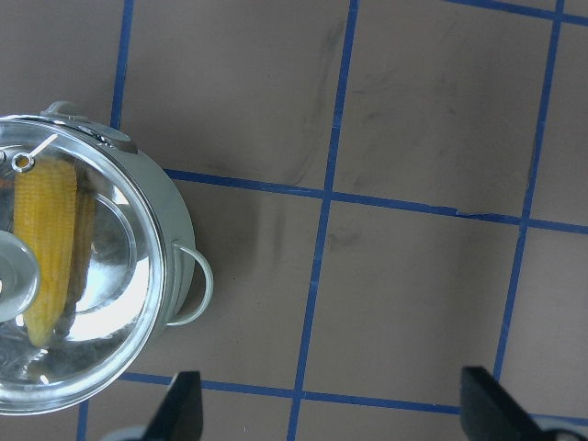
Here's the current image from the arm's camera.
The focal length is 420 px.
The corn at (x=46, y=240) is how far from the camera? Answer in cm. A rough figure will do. 38 centimetres
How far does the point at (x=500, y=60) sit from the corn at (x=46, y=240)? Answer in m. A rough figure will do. 0.51 metres
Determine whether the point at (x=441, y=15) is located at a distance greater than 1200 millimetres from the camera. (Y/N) N
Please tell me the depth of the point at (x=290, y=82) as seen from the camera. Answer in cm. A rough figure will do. 47 centimetres
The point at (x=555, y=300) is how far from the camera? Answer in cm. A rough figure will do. 51 centimetres
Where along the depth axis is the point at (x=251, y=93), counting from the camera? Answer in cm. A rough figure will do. 47 centimetres
